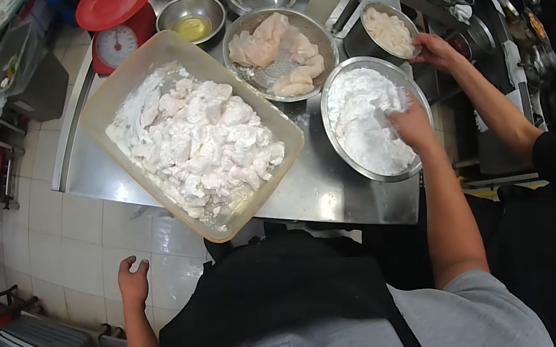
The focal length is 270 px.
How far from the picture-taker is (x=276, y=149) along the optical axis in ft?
1.725

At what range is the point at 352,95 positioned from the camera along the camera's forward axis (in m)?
0.536

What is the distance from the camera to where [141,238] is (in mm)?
1214

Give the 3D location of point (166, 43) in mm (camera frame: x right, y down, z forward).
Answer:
(-227, -258, 457)

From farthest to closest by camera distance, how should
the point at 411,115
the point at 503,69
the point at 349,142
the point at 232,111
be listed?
the point at 503,69 → the point at 349,142 → the point at 232,111 → the point at 411,115

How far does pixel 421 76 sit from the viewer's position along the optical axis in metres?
1.345

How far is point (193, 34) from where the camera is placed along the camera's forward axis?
53.9cm

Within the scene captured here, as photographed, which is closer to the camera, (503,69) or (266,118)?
(266,118)

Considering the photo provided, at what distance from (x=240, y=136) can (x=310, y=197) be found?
0.190 metres

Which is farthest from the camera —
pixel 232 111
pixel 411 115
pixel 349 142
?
pixel 349 142

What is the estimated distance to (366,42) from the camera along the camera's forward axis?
0.543m

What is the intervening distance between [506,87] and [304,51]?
4.079 feet

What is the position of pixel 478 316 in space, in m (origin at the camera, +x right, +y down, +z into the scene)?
(0.164, 0.119, 0.152)

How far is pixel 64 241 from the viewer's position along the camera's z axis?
115.4cm

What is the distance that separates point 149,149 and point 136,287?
0.274m

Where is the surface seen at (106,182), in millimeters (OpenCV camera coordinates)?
(-359, 16, 478)

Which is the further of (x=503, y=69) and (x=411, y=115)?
(x=503, y=69)

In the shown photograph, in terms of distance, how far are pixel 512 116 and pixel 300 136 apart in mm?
458

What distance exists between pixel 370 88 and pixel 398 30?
0.639 feet

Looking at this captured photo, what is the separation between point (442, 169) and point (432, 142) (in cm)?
4.9

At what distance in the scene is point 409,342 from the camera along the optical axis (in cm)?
16.1

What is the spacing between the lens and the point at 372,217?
22.11 inches
